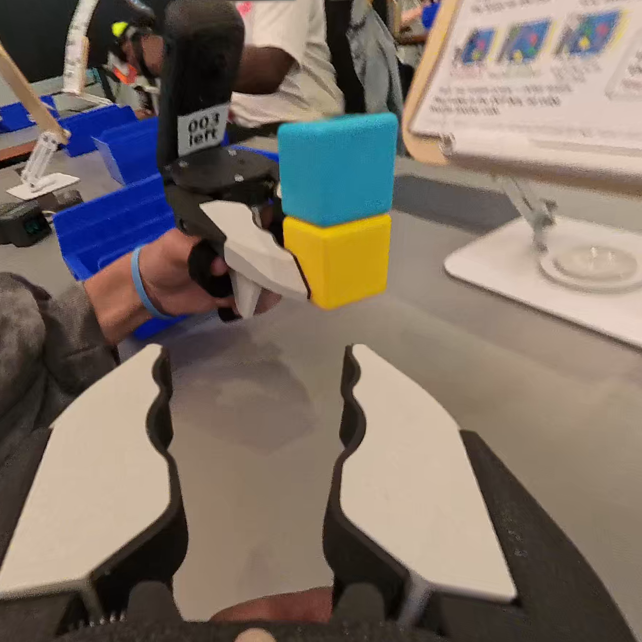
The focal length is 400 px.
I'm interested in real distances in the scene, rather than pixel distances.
How far from the point at (17, 317) is the point at (379, 41)? No need to be exact. Spell it out. Answer: One hundred thirty-eight centimetres
What depth would a depth sensor at the camera report for the point at (72, 536)? No need to be exact. Spell it out. Answer: Six centimetres
So which is further, the point at (593, 34) or the point at (546, 553)? Answer: The point at (593, 34)
What distance separates the point at (17, 317) from the camera? No need to be exact. Spell it out. Answer: Twenty-eight centimetres
